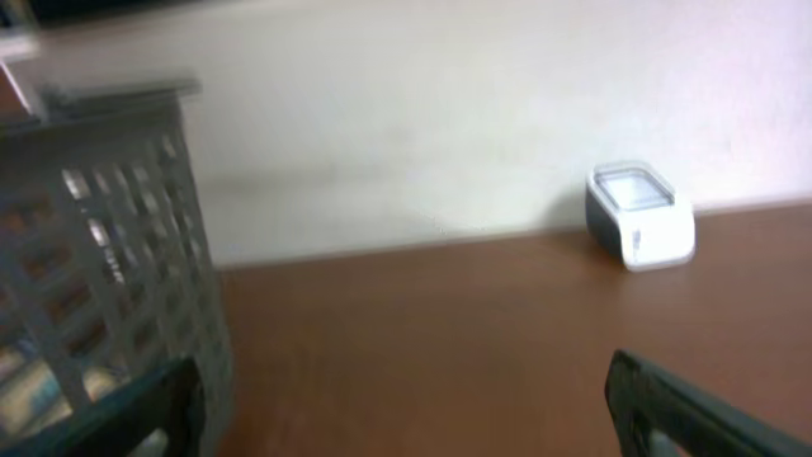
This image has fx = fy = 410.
Q1. Give me the side offset to the grey perforated basket near (111, 309), measured from the fingertips.
A1. Estimate: 16.0 centimeters to the left.

Q2. Looking at this photo, what's the depth of the grey perforated basket near (111, 309)?
A2. About 22.0 centimeters.

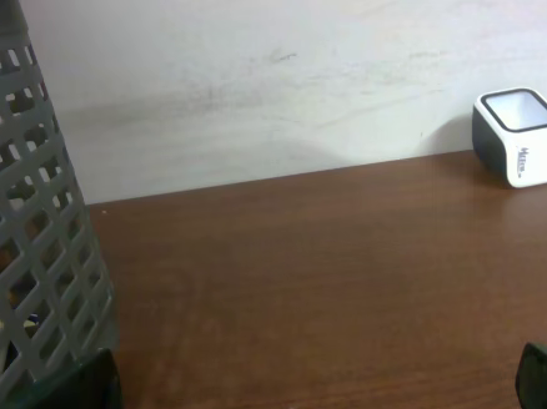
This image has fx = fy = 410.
Q3. Give me the side offset to the grey perforated basket near (8, 237), measured from the fingertips.
A3. Estimate: 18.3 centimeters to the left.

Q4. Looking at this photo, what's the depth of the grey perforated basket near (8, 237)?
A4. About 23.4 centimeters.

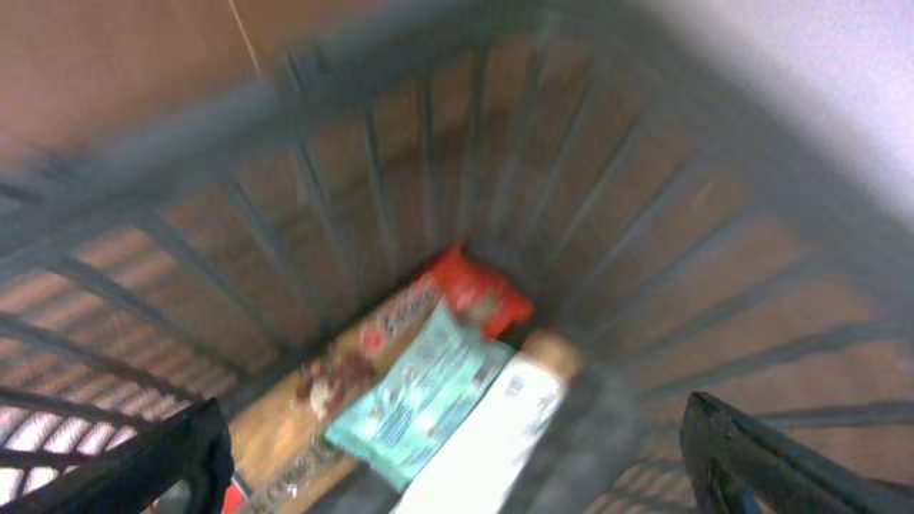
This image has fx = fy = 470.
Q5. Give me the side offset to the teal packet near (394, 427), measured from the fingertips.
A5. Estimate: 4.7 centimeters to the left.

Q6. Looking at this photo, what's the depth of the teal packet near (394, 427)?
A6. About 34.0 centimeters.

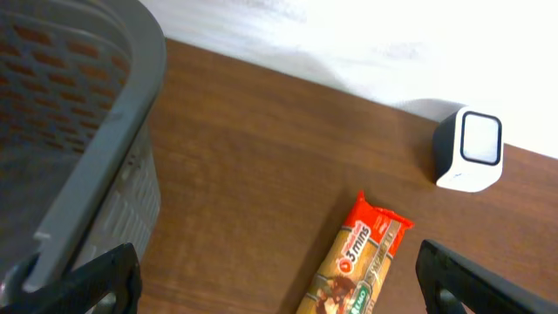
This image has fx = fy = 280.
Q7. Give me the side offset to the grey perforated basket near (84, 55), measured from the fingertips.
A7. Estimate: 15.9 centimeters to the left.

Q8. Looking at this photo, what's the depth of the grey perforated basket near (84, 55)?
A8. About 22.8 centimeters.

